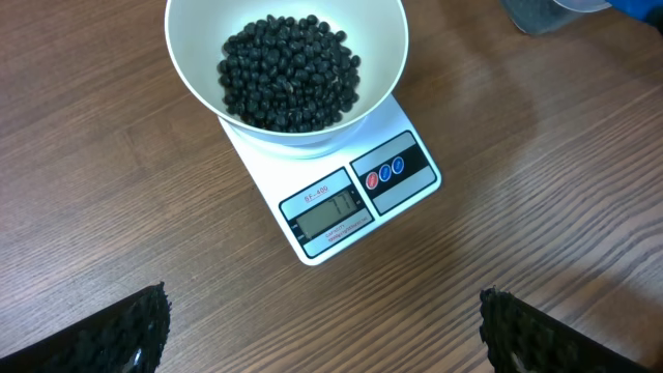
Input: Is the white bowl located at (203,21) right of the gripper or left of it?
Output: left
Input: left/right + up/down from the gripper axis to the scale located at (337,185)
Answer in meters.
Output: right by 0.004 meters and down by 0.057 meters
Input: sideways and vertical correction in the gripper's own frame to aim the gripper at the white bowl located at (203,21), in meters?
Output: left by 0.099 meters and up by 0.074 meters
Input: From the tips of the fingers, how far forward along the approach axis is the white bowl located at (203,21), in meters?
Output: 0.217 meters
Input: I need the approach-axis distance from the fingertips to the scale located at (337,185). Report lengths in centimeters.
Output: 19.5 centimeters
